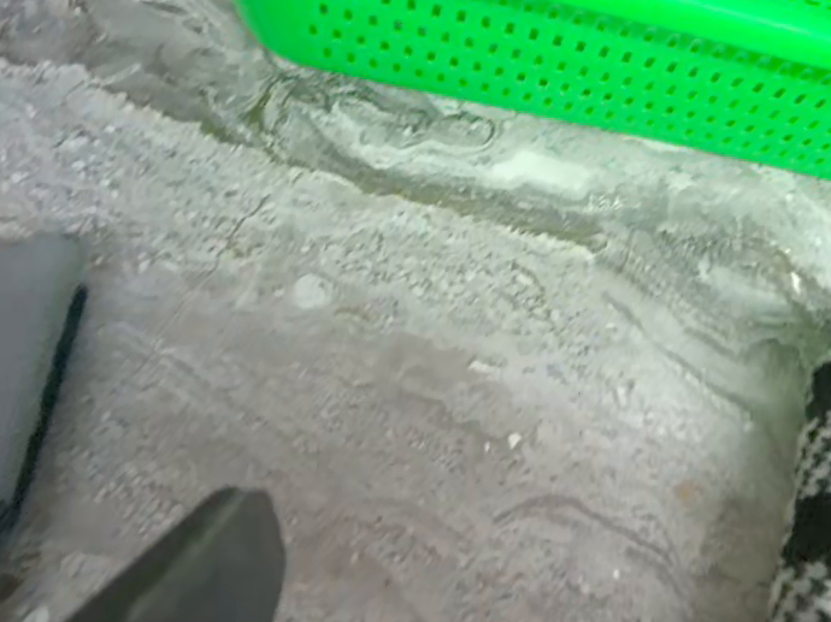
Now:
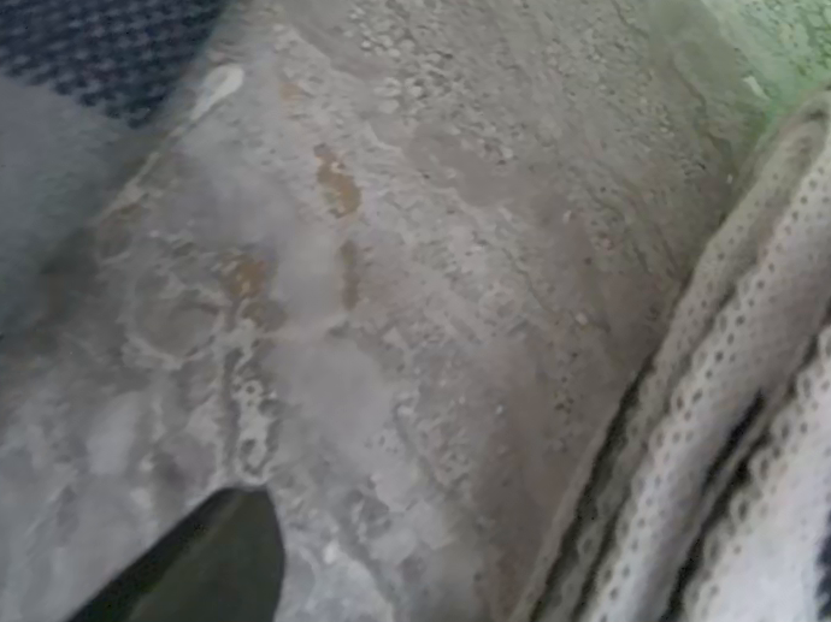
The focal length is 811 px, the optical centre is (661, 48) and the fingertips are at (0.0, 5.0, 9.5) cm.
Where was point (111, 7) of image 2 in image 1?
out of view
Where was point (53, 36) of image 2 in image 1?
out of view
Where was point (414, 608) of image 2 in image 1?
out of view
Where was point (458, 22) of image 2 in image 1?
[212, 468]
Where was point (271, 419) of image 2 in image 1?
out of view
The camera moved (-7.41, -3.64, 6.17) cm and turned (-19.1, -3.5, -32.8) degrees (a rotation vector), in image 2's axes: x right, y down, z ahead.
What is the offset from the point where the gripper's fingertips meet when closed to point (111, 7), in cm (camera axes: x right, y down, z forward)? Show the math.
In image 1: out of view, so can't triangulate
Depth by eye ≈ 10.5 cm
Right of the camera = (x - centre x) * depth / focal length = (111 - 661) * 10.5 / 811 = -7.1 cm
Down from the camera = (y - centre y) * depth / focal length = (7 - 48) * 10.5 / 811 = -0.5 cm
Offset = (right, down, depth) - fingertips = (-7.1, -0.5, 10.5) - (0.0, 5.0, 9.5) = (-7.1, -5.5, 1.0) cm
Between the fingers? no
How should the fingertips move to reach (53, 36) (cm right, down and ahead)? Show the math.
In image 1: out of view, so can't triangulate
Depth by eye ≈ 10.1 cm
Right of the camera = (x - centre x) * depth / focal length = (53 - 661) * 10.1 / 811 = -7.6 cm
Down from the camera = (y - centre y) * depth / focal length = (36 - 48) * 10.1 / 811 = -0.1 cm
Offset = (right, down, depth) - fingertips = (-7.6, -0.1, 10.1) - (0.0, 5.0, 9.5) = (-7.6, -5.1, 0.6) cm
Between the fingers? no
